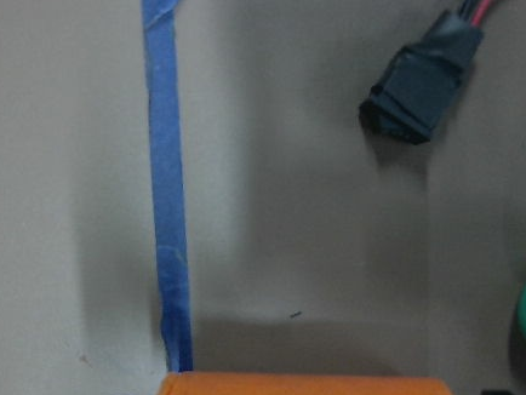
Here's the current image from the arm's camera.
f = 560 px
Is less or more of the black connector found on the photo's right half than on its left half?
more
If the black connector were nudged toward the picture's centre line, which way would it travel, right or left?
left
